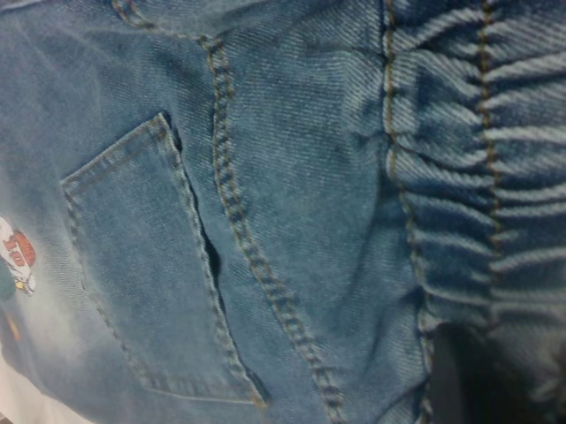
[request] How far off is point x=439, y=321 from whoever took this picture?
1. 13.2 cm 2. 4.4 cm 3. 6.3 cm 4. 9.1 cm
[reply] 1
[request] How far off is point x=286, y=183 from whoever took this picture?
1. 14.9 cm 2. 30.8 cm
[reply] 1
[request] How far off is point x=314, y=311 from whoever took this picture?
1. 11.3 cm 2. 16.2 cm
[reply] 2
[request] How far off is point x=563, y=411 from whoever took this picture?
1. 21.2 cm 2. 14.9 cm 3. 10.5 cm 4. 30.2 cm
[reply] 3
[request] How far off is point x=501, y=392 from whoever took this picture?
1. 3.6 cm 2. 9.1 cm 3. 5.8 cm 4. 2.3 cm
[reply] 2
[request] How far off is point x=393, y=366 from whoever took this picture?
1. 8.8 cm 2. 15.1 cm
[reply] 2
